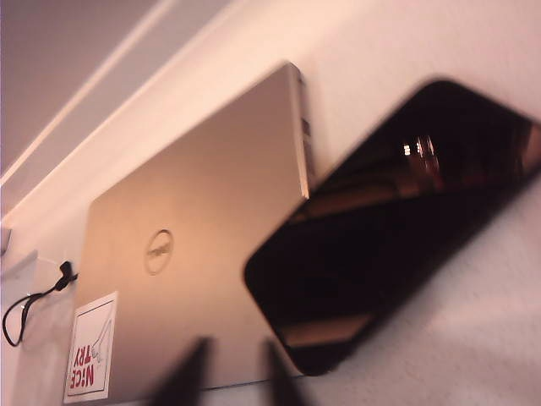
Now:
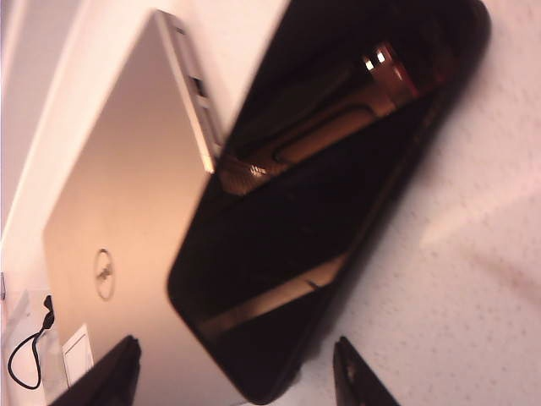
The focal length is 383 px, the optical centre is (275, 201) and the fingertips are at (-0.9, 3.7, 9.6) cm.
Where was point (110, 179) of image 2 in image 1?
[194, 175]
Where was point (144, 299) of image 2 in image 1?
[198, 280]
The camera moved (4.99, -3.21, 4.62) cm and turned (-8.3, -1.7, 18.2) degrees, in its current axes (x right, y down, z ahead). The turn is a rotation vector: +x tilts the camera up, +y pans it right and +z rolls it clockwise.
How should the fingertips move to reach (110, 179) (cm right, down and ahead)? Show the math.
Match in image 1: (194, 175)
Lens distortion: small
Without the rotation = (194, 175) rotated by (8.3, 1.7, -18.2) degrees = (192, 145)
Shift in x = 192 − 110 = 82 px
Pixels from centre = 192 − 275 = -83 px
Depth = (focal length × move right − pixels from centre × move ahead) / shift = (383 × 4.99 − (-83) × 4.62) / 82 = (1911.17 − (-383.46)) / 82 = 2294.63 / 82 = 28.0 cm
Right of the camera = (x − centre x) × depth / focal length = (110 − 275) × 28.0 / 383 = -12.1 cm
Down from the camera = (y − centre y) × depth / focal length = (179 − 201) × 28.0 / 383 = -1.6 cm
Offset = (right, down, depth) − fingertips = (-12.1, -1.6, 28.0) − (-0.9, 3.7, 9.6) = (-11.2, -5.3, 18.4) cm
Between the fingers? no
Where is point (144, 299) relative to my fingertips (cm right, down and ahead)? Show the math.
Match in image 1: (198, 280)
Lens distortion: small
Without the rotation = (198, 280) rotated by (8.3, 1.7, -18.2) degrees = (230, 242)
Shift in x = 230 − 144 = 86 px
Pixels from centre = 230 − 275 = -45 px
Depth = (focal length × move right − pixels from centre × move ahead) / shift = (383 × 4.99 − (-45) × 4.62) / 86 = (1911.17 − (-207.9)) / 86 = 2119.07 / 86 = 24.6 cm
Right of the camera = (x − centre x) × depth / focal length = (144 − 275) × 24.6 / 383 = -8.4 cm
Down from the camera = (y − centre y) × depth / focal length = (299 − 201) × 24.6 / 383 = 6.3 cm
Offset = (right, down, depth) − fingertips = (-8.4, 6.3, 24.6) − (-0.9, 3.7, 9.6) = (-7.5, 2.6, 15.0) cm
Between the fingers? no
